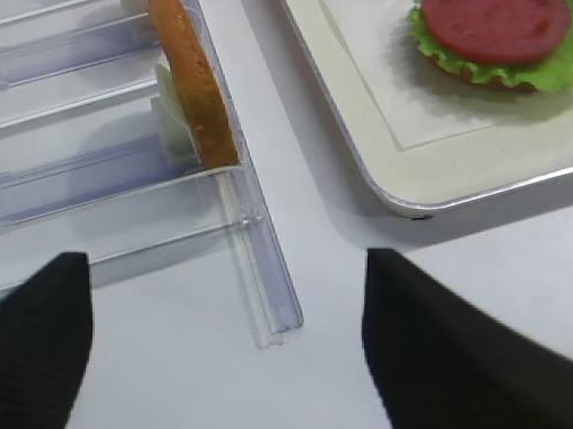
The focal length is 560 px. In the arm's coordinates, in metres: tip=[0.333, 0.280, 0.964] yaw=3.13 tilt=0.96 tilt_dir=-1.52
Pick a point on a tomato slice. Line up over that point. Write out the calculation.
Tomato slice: pixel (492, 14)
Where the gripper would land: (260, 415)
Gap right in the image ≈ 0.149 m
Gap up in the image ≈ 0.211 m
Image right, in the arm's axes = (cos(yaw), sin(yaw)) = (cos(3.13), sin(3.13)) = (-1.000, 0.012)
Image up, in the arm's axes = (-sin(yaw), cos(yaw)) = (-0.012, -1.000)
Move = gap right · image right + gap up · image up = 0.149 · (-1.000, 0.012) + 0.211 · (-0.012, -1.000) = (-0.152, -0.209) m
New position = tip + move = (0.333, 0.280) + (-0.152, -0.209) = (0.181, 0.071) m
Distance to move = √((-0.152)² + (-0.209)²) = 0.258 m
Lined up before the move (within 0.02 m)? 0.258 ≥ 0.02, so no
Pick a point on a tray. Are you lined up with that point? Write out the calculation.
Tray: pixel (421, 180)
Where the gripper would land: (260, 415)
Gap right in the image ≈ 0.095 m
Gap up in the image ≈ 0.117 m
Image right, in the arm's axes = (cos(yaw), sin(yaw)) = (cos(3.13), sin(3.13)) = (-1.000, 0.012)
Image up, in the arm's axes = (-sin(yaw), cos(yaw)) = (-0.012, -1.000)
Move = gap right · image right + gap up · image up = 0.095 · (-1.000, 0.012) + 0.117 · (-0.012, -1.000) = (-0.096, -0.116) m
New position = tip + move = (0.333, 0.280) + (-0.096, -0.116) = (0.237, 0.164) m
Distance to move = √((-0.096)² + (-0.116)²) = 0.151 m
Lined up (within 0.02 m)? 0.151 ≥ 0.02, so no
